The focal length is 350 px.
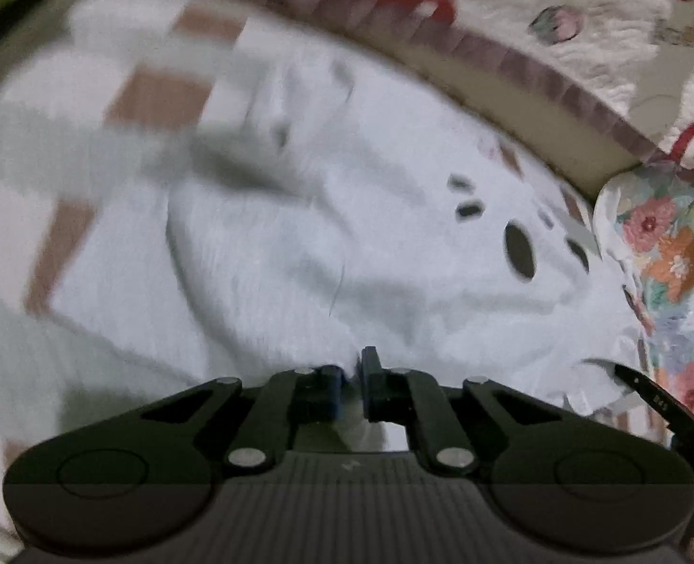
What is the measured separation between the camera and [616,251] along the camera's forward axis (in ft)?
1.90

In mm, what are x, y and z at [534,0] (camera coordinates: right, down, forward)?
(232, -345, 284)

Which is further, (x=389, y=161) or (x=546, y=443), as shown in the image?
(x=389, y=161)

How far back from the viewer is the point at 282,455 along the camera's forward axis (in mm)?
63

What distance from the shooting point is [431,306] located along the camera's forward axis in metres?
0.19

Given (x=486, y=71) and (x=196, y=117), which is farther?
(x=486, y=71)

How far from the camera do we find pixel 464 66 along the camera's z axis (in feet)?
1.29

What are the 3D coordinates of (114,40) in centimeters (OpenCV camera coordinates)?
(-19.7, -20.3, 19.8)

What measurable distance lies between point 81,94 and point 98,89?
0.045 feet

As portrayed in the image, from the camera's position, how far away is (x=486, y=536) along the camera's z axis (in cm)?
4.1

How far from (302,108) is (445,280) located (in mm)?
140

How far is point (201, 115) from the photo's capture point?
21.7 centimetres

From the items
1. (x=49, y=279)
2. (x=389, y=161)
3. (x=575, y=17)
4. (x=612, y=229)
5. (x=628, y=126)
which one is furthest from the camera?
(x=612, y=229)

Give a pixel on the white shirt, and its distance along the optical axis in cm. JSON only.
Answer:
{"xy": [345, 245], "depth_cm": 18.5}

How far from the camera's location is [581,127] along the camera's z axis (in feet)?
1.49

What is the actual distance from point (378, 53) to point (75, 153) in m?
0.37

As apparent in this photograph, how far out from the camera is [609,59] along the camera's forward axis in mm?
328
